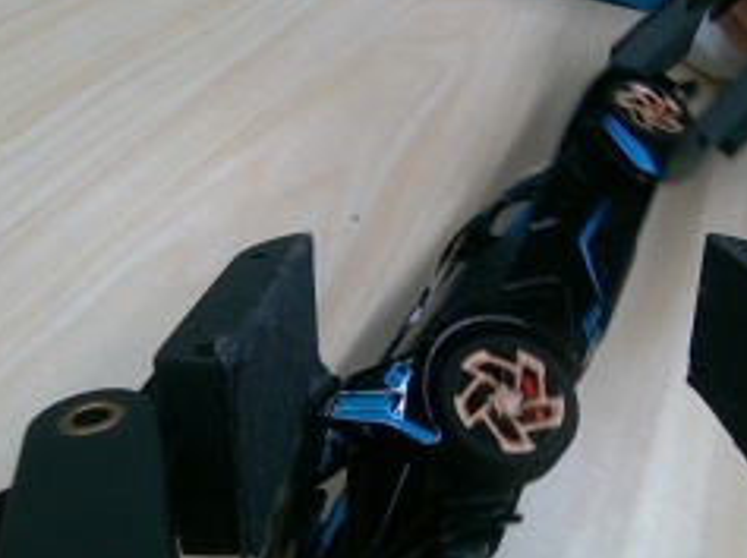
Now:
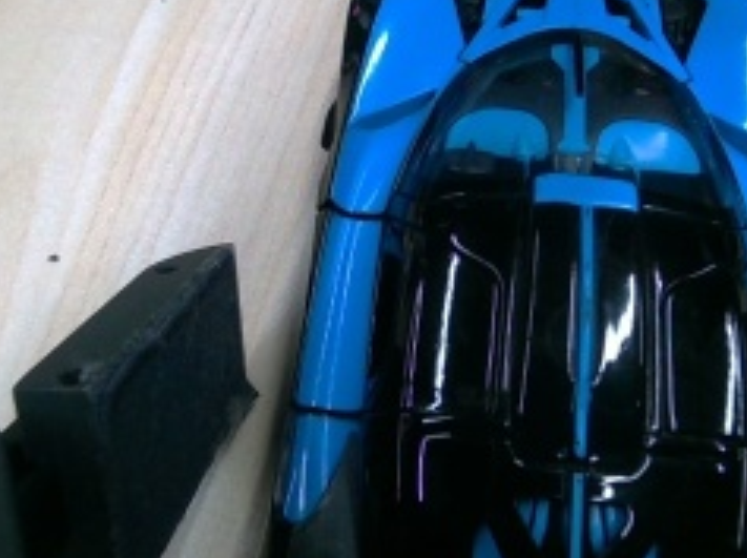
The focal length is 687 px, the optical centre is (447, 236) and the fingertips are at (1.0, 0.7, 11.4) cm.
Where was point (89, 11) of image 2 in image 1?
[377, 111]
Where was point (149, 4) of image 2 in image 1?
[408, 118]
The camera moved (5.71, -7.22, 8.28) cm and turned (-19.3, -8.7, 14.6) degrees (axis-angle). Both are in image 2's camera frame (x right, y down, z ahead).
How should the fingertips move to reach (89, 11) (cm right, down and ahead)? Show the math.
Same point in image 1: (377, 111)
Lens distortion: small
Corrected for the turn = (377, 111) rotated by (19.3, 8.7, -14.6) degrees = (415, -138)
Shift in x = 415 − 89 = 326 px
Pixels from centre = 415 − 447 = -32 px
Depth = (focal length × move right − pixels from centre × move ahead) / shift = (687 × 5.71 − (-32) × 8.28) / 326 = (3922.77 − (-264.96)) / 326 = 4187.73 / 326 = 12.8 cm
Right of the camera = (x − centre x) × depth / focal length = (89 − 447) × 12.8 / 687 = -6.7 cm
Down from the camera = (y − centre y) × depth / focal length = (11 − 236) × 12.8 / 687 = -4.2 cm
Offset = (right, down, depth) − fingertips = (-6.7, -4.2, 12.8) − (1.0, 0.7, 11.4) = (-7.7, -4.9, 1.4) cm
Between the fingers? no
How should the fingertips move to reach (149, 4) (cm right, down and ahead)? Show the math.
Same point in image 1: (408, 118)
Lens distortion: small
Corrected for the turn = (408, 118) rotated by (19.3, 8.7, -14.6) degrees = (450, -141)
Shift in x = 450 − 149 = 301 px
Pixels from centre = 450 − 447 = 3 px
Depth = (focal length × move right − pixels from centre × move ahead) / shift = (687 × 5.71 − 3 × 8.28) / 301 = (3922.77 − 24.84) / 301 = 3897.93 / 301 = 12.9 cm
Right of the camera = (x − centre x) × depth / focal length = (149 − 447) × 12.9 / 687 = -5.6 cm
Down from the camera = (y − centre y) × depth / focal length = (4 − 236) × 12.9 / 687 = -4.4 cm
Offset = (right, down, depth) − fingertips = (-5.6, -4.4, 12.9) − (1.0, 0.7, 11.4) = (-6.6, -5.1, 1.5) cm
Between the fingers? no
